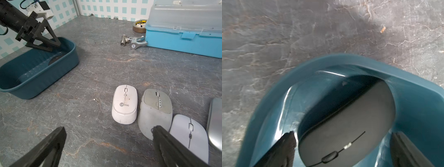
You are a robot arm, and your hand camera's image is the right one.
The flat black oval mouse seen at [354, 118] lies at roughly 13 centimetres from the camera.
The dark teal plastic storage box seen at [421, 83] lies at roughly 10 centimetres from the camera.
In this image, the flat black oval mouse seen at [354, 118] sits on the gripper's right.
